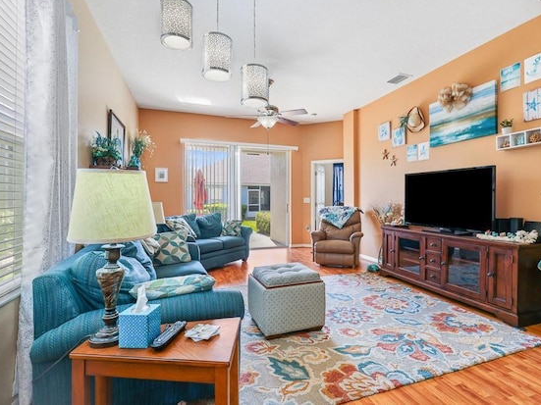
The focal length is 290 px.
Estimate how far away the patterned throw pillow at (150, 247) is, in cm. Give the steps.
Edges: (144, 238), (154, 258)
Physical size parallel to the image plane ≈ 22.9 cm
Size in the image = √((154 - 144)² + (258 - 238)²) = 22 px
Distance from the camera = focal length × physical size / size in the image = 290 × 22.9 / 22 = 301.9 cm
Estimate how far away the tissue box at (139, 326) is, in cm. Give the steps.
Edges: (135, 304), (135, 348)
Physical size parallel to the image plane ≈ 18.6 cm
Size in the image = 348 - 304 = 44 px
Distance from the camera = focal length × physical size / size in the image = 290 × 18.6 / 44 = 122.6 cm
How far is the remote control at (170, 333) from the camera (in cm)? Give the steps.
Edges: (152, 349), (184, 320)
Physical size parallel to the image plane ≈ 18.6 cm
Size in the image = √((184 - 152)² + (349 - 320)²) = 43 px
Distance from the camera = focal length × physical size / size in the image = 290 × 18.6 / 43 = 125.4 cm
